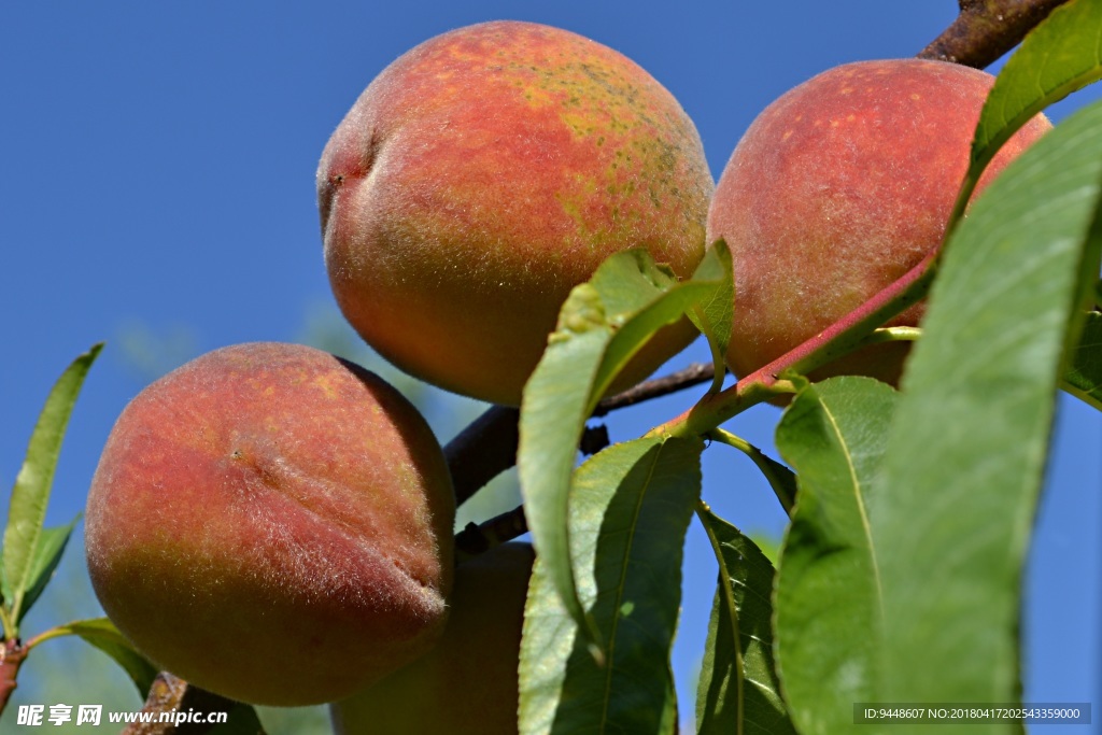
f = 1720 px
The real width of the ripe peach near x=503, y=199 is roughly 7.4 cm.
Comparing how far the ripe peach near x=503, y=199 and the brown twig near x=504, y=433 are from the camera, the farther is the brown twig.
